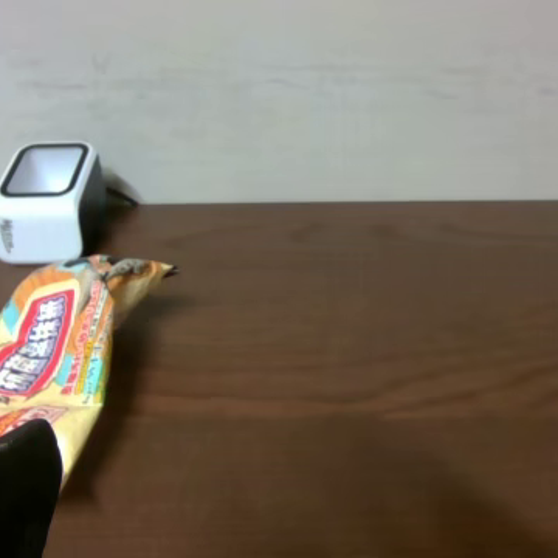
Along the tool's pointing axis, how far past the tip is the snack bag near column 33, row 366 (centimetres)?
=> around 18.5 centimetres
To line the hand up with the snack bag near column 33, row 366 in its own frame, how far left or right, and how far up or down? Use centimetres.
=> left: 17.0 centimetres, down: 10.8 centimetres
